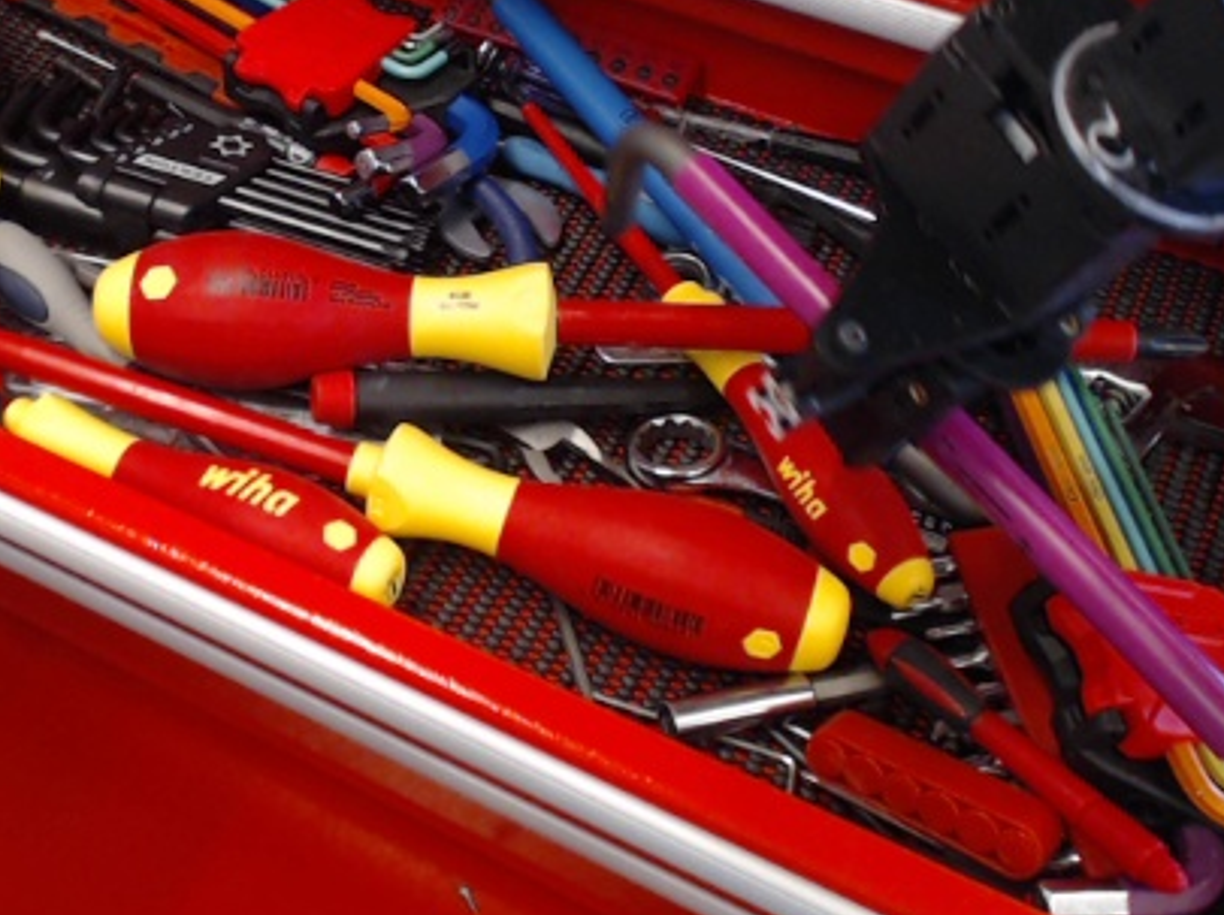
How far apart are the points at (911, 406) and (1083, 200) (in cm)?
5.8
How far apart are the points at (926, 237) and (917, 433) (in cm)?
4.1
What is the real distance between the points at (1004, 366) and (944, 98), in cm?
7.1
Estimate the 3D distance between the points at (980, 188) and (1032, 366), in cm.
5.6
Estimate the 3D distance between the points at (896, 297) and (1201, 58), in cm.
6.9
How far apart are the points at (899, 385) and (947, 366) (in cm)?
1.0
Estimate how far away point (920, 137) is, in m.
0.330
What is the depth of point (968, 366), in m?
0.341
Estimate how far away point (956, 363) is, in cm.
34.0
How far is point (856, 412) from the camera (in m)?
0.373
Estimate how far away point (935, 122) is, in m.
0.326
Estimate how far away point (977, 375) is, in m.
0.341
